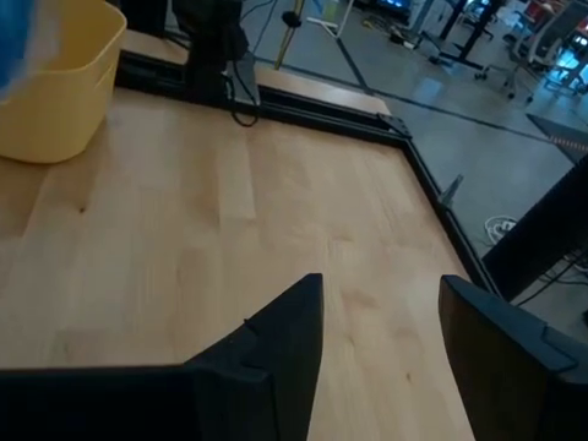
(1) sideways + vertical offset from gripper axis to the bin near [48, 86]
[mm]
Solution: Left by 266 millimeters / up by 46 millimeters
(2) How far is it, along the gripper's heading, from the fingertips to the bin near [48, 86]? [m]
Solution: ~0.263 meters
